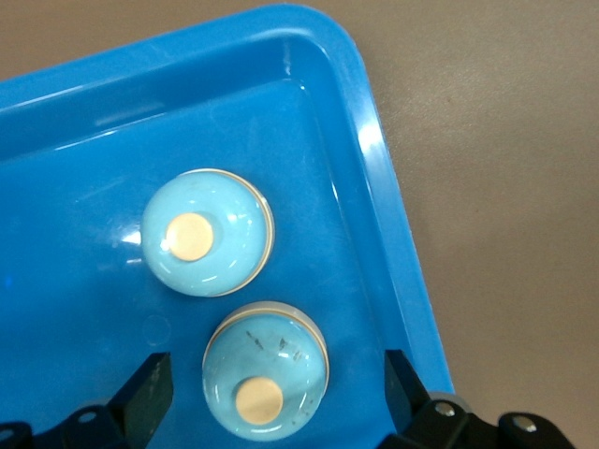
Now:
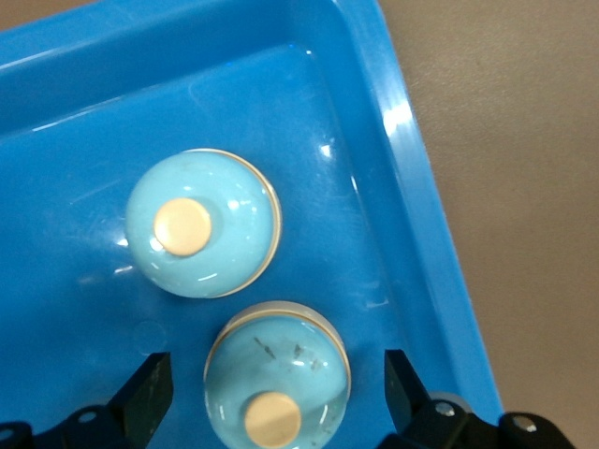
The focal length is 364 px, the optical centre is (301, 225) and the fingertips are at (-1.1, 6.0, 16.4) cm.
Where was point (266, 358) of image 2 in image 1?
[256, 349]
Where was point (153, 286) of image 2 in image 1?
[161, 284]
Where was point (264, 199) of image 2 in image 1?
[258, 213]
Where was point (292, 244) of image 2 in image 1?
[283, 252]
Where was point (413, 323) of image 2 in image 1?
[384, 324]
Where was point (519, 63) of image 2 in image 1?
[485, 101]
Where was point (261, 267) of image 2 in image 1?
[255, 271]
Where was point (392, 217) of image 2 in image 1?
[368, 232]
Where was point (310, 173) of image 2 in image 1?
[300, 191]
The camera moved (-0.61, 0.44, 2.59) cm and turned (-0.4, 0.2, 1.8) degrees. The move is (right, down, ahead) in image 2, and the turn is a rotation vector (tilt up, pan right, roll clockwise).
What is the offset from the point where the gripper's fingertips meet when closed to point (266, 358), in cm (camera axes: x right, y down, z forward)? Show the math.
In image 1: (256, 349)
Lens distortion: small, but there's too little parallax to triangulate reliably
Depth ≈ 13.8 cm
Right of the camera = (x − centre x) × depth / focal length = (266 − 301) × 13.8 / 364 = -1.3 cm
Down from the camera = (y − centre y) × depth / focal length = (358 − 225) × 13.8 / 364 = 5.0 cm
From the fingertips = (right, down, depth) − fingertips = (-1.3, 5.0, 13.8) − (-1.1, 6.0, 16.4) = (-0.2, -1.0, -2.6) cm
Would closing now pinch that exact spot? maybe
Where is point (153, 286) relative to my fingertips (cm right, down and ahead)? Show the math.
In image 1: (161, 284)
Lens distortion: small
With the camera's turn undone = (161, 284) rotated by (0.4, -0.2, -1.8) degrees = (162, 286)
Shift in x = 162 − 153 = 9 px, too small to triangulate
Depth ≈ 17.2 cm
Right of the camera = (x − centre x) × depth / focal length = (153 − 301) × 17.2 / 364 = -7.0 cm
Down from the camera = (y − centre y) × depth / focal length = (286 − 225) × 17.2 / 364 = 2.9 cm
From the fingertips = (right, down, depth) − fingertips = (-7.0, 2.9, 17.2) − (-1.1, 6.0, 16.4) = (-5.9, -3.1, 0.8) cm
Would closing now pinch that exact spot? no
